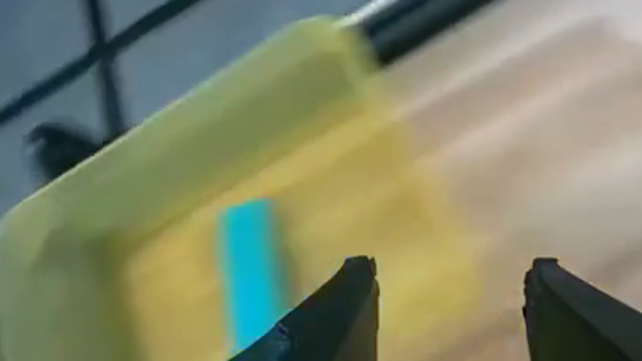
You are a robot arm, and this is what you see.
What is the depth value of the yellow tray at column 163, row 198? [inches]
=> ~11.4 in
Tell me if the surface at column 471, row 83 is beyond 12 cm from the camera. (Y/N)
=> Y
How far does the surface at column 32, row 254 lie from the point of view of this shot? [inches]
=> ~10.8 in
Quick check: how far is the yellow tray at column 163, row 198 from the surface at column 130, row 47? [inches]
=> ~60.6 in
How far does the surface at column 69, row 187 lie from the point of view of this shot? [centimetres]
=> ~26.3 cm
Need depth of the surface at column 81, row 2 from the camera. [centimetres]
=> ~187.0 cm
